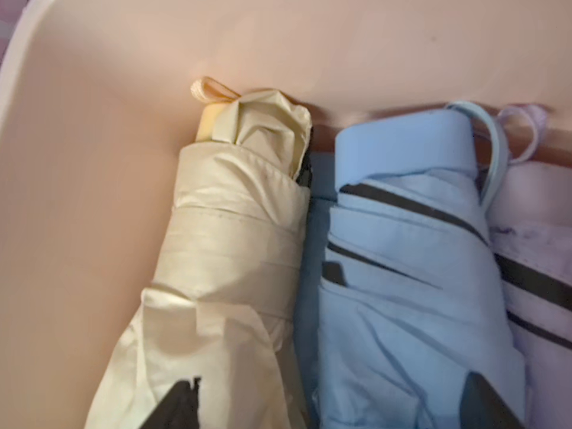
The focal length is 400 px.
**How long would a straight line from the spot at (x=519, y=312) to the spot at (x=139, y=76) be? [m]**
I get 0.159 m.

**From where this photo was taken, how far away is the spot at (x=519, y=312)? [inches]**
It's roughly 4.9 in from the lens.

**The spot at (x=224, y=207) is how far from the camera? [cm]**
Close to 14.9 cm.

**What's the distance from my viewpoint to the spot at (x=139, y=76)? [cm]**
15.9 cm, roughly.

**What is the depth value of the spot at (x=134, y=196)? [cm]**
17.2 cm from the camera.

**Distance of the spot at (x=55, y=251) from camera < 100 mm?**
No.

